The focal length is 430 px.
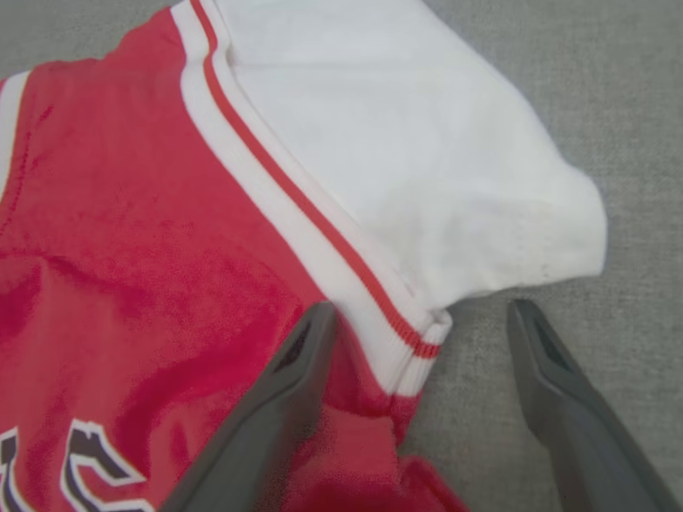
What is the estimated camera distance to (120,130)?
0.15 metres

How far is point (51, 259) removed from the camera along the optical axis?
146mm

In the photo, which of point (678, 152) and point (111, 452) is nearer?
point (678, 152)

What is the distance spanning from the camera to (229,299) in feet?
0.40

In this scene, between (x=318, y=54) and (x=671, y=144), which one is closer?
(x=671, y=144)

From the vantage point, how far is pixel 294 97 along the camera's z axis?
133mm

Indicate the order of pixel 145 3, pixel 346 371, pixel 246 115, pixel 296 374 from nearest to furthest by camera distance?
pixel 296 374, pixel 346 371, pixel 246 115, pixel 145 3

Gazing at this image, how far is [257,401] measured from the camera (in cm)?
7.7

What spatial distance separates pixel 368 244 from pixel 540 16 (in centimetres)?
8.1

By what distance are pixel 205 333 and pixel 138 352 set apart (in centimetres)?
1.9

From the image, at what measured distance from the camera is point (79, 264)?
14.3 cm

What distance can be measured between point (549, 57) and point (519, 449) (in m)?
0.10

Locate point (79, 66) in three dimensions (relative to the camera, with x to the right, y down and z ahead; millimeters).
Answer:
(-92, -67, 170)

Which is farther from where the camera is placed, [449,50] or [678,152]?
[449,50]

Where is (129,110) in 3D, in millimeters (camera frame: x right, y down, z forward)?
(-67, -46, 151)

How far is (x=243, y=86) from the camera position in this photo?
0.465 ft

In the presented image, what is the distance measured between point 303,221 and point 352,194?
0.048 feet

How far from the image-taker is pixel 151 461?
0.363 feet

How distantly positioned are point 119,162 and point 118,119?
1.5 cm

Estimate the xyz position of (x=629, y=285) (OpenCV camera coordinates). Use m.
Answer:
(0.061, 0.006, 0.082)

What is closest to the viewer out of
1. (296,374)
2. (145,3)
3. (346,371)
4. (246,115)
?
(296,374)

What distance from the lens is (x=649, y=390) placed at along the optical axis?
75 mm
